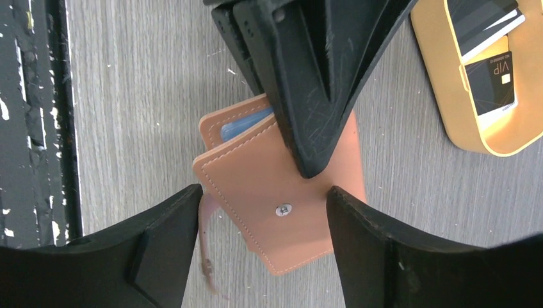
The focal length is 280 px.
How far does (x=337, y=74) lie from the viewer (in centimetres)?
10.9

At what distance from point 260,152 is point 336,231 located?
0.050m

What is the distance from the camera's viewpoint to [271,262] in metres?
0.153

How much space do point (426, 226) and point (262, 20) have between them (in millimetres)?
310

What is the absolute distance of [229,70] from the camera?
224mm

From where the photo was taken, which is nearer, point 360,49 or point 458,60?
point 360,49

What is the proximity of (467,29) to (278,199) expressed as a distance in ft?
0.812

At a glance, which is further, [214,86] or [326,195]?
[214,86]

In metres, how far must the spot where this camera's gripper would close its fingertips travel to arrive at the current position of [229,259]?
0.129

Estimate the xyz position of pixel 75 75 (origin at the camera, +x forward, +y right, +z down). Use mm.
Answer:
(196, -138, -59)

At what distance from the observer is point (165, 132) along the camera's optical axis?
0.218 metres

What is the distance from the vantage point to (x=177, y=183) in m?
0.227

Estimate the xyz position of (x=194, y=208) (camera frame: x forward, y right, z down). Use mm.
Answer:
(134, -35, 25)

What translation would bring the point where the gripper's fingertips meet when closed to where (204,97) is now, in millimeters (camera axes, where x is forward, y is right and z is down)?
(73, -48, -66)

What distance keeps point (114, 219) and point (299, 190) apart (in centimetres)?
16.4

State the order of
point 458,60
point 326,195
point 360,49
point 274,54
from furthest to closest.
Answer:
point 458,60
point 326,195
point 360,49
point 274,54

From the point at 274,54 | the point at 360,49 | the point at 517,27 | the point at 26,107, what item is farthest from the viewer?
the point at 517,27

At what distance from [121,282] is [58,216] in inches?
7.33

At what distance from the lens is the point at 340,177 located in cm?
14.4

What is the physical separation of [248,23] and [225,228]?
191 millimetres

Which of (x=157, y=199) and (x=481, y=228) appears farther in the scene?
(x=481, y=228)

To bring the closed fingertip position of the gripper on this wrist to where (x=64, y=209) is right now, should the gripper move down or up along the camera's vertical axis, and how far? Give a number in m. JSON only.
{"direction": "down", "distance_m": 0.021}

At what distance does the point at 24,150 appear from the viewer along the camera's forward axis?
19.5cm

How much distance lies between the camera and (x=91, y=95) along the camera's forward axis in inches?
7.90

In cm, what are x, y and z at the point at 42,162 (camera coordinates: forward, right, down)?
(19.9, -16.4, 0.4)

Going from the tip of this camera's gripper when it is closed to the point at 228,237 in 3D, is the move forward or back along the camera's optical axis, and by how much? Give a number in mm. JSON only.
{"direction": "forward", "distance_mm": 97}

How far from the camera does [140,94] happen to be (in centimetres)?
20.9
